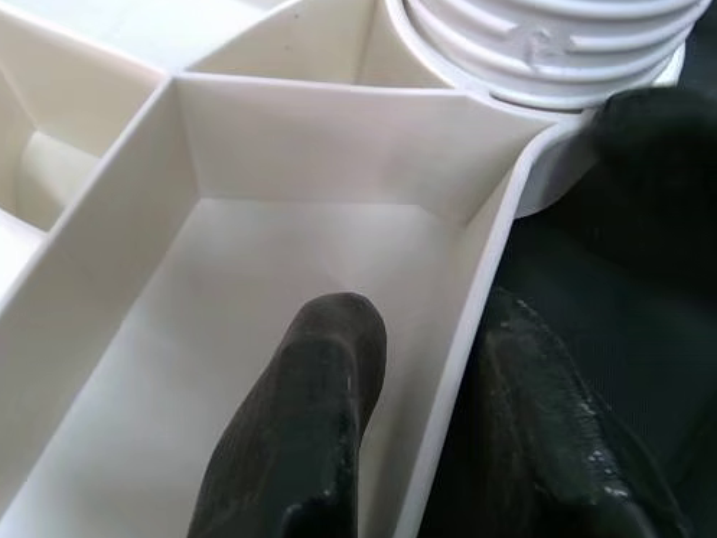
**Question:** How far is the point at (655, 58) from where the picture was taken in centimetres? Roughly is fine.
**Answer:** 10 centimeters

**Question:** What is the depth value of the point at (596, 113) in centimetres? Roughly is fine.
**Answer:** 10 centimeters

**Question:** From this vantage point, how far off is the point at (554, 188) in centimetres? Roughly is fine.
**Answer:** 12 centimeters

**Question:** From the camera, how far is the point at (534, 341) in centimetres? Roughly is fine.
**Answer:** 7 centimeters

**Question:** How far does the point at (348, 391) lie from the point of view of this shot in centimetres? Roughly is fine.
**Answer:** 7 centimeters

**Question:** Looking at this photo, what's the depth of the point at (333, 41) in centimetres? Roughly is fine.
**Answer:** 12 centimeters

**Question:** Estimate the distance between the camera and the point at (535, 326). Use centimetres. Roughly is fine.
**Answer:** 8 centimeters

